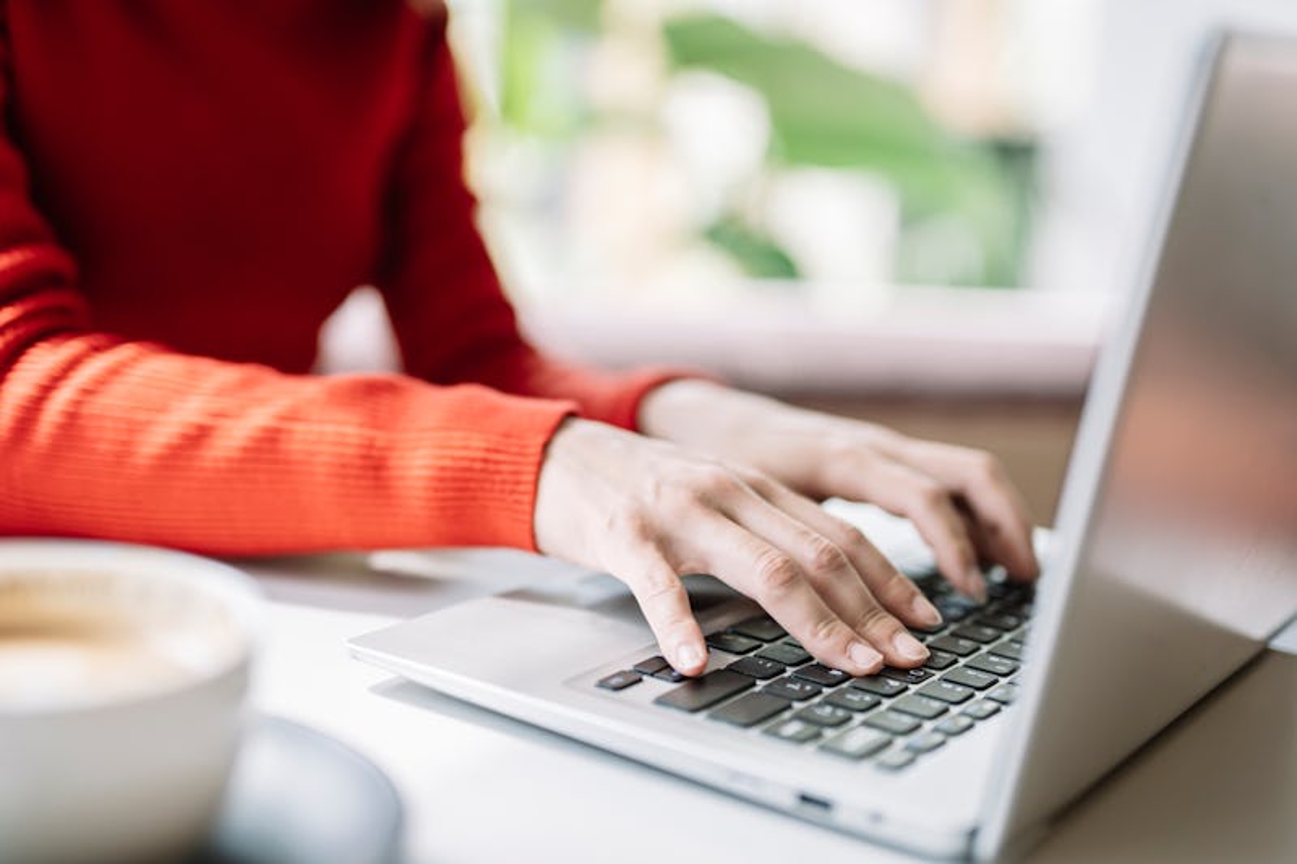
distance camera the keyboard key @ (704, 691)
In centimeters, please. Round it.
It's 72 cm away.
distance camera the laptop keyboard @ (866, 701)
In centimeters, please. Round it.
It's 72 cm away.
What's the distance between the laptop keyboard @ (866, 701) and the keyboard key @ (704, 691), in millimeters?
It comes to 54 mm.
